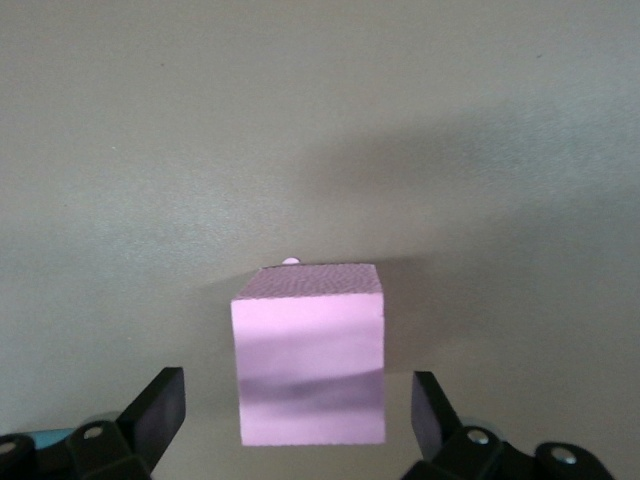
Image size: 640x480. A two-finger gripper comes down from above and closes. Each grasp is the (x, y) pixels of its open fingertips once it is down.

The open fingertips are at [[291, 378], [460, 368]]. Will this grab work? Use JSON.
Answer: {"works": false, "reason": "finger_hits_object"}

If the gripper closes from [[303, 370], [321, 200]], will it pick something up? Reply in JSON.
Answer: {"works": false, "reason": "finger_hits_object"}

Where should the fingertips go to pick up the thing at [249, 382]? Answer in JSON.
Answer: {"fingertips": [[231, 344], [400, 341]]}

